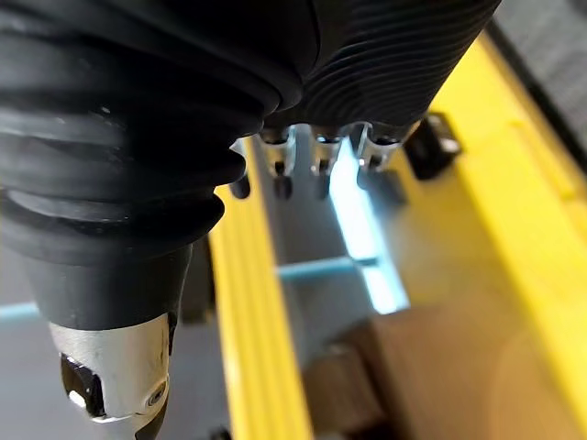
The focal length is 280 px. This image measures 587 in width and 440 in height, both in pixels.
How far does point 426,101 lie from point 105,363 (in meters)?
0.133

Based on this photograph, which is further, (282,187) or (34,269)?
(282,187)

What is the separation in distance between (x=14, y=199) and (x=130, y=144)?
0.077 feet

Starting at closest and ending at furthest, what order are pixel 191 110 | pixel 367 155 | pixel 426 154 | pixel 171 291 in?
pixel 191 110, pixel 171 291, pixel 367 155, pixel 426 154

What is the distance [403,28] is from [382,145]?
67 mm

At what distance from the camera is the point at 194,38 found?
43mm

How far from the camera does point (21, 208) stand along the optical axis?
0.049 meters

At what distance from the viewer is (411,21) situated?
66 millimetres

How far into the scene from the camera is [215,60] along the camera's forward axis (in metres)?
0.048

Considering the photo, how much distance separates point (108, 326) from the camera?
0.067 meters

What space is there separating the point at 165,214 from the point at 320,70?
0.055m

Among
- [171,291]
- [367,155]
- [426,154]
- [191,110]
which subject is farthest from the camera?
[426,154]

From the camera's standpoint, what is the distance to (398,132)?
12.0 centimetres

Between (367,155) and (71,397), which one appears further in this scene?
(367,155)

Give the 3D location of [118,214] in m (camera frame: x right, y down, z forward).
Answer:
(-0.033, -0.004, 0.053)

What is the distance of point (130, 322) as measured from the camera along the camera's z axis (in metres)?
0.070

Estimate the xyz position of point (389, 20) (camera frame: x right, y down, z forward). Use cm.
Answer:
(2.3, -4.9, 6.4)

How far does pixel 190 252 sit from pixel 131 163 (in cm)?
3.5

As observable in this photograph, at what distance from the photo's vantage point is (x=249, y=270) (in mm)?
280

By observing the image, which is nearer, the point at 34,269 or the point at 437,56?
the point at 34,269

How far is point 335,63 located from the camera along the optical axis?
75 millimetres

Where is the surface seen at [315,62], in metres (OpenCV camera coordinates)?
(0.006, -0.040, 0.064)
